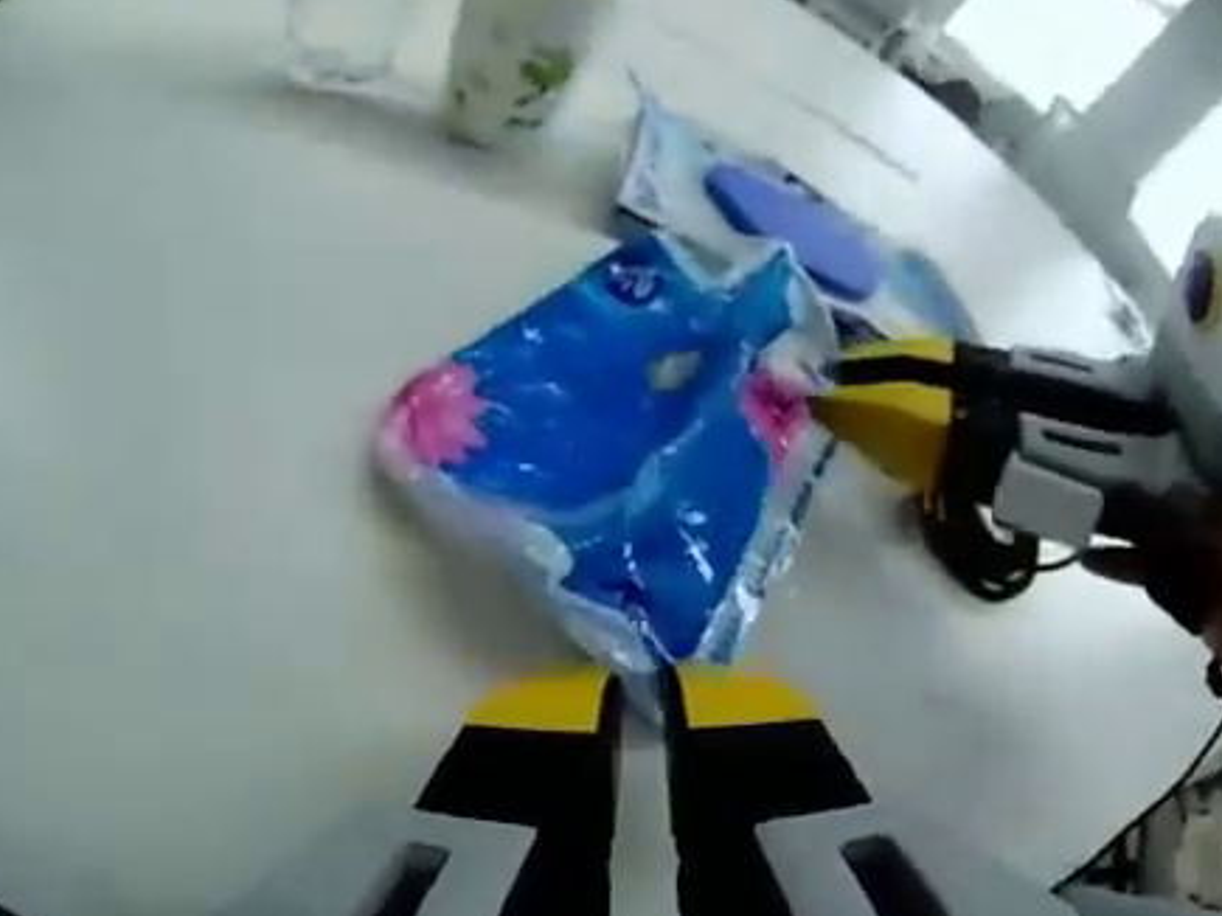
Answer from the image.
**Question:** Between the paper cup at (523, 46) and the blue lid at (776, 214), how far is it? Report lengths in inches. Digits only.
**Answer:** 5.8

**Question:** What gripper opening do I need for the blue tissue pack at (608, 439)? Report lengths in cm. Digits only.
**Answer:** 11.1

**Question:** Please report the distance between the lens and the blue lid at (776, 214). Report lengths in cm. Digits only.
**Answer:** 27.3

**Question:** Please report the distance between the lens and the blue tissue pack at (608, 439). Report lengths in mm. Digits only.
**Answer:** 161

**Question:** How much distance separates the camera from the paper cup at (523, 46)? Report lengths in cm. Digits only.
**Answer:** 18.1

